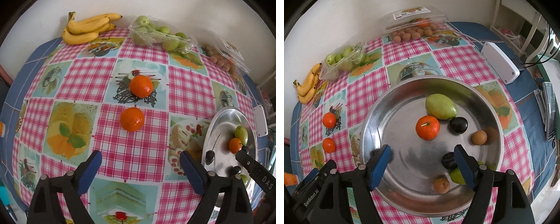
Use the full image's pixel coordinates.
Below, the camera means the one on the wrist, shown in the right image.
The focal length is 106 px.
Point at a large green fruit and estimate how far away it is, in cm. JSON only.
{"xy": [441, 107], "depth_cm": 15.3}
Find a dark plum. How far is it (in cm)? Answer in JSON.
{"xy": [458, 124], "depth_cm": 15.0}
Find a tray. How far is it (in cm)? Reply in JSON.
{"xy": [468, 97], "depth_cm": 16.6}
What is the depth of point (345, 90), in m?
0.228
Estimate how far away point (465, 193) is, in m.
0.129
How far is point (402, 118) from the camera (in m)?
0.187
